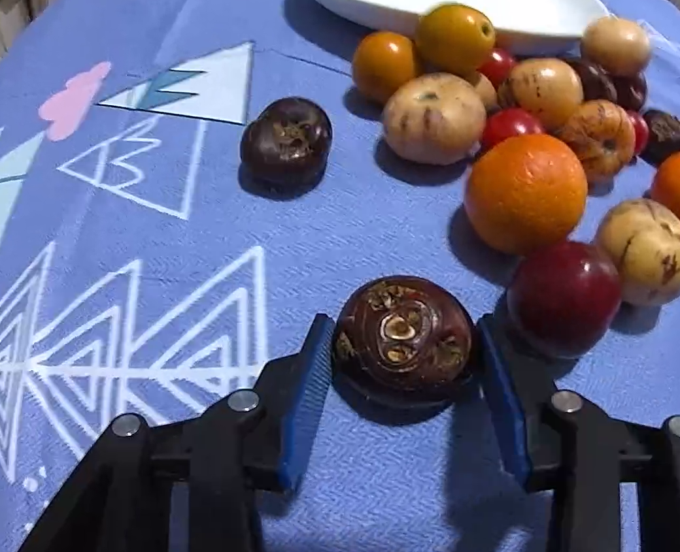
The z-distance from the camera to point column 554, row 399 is 7 centimetres.
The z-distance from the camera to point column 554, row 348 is 11 centimetres.
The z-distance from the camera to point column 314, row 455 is 12 centimetres.
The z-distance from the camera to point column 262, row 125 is 16 centimetres.
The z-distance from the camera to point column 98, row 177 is 18 centimetres.
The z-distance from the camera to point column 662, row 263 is 11 centimetres.
